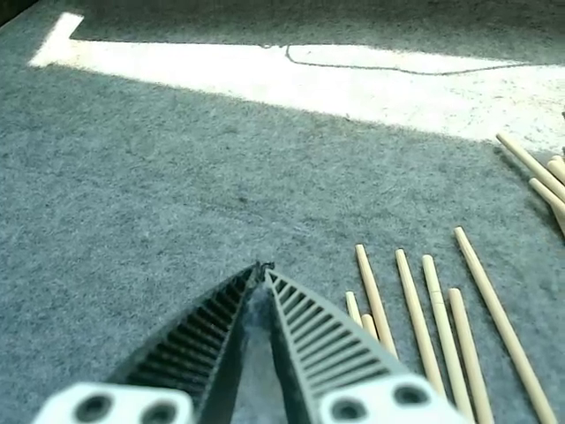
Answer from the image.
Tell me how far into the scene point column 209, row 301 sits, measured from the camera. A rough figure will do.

The camera is 11 centimetres from point column 209, row 301.

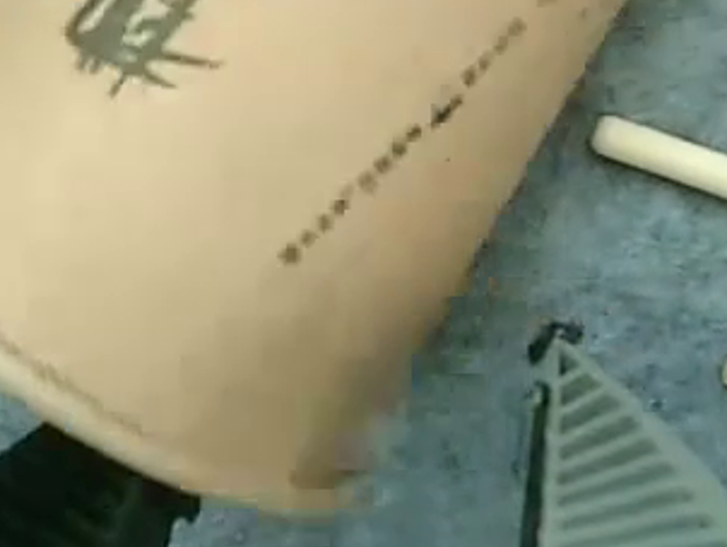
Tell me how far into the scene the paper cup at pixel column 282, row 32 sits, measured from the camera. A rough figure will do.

The camera is 9 centimetres from the paper cup at pixel column 282, row 32.

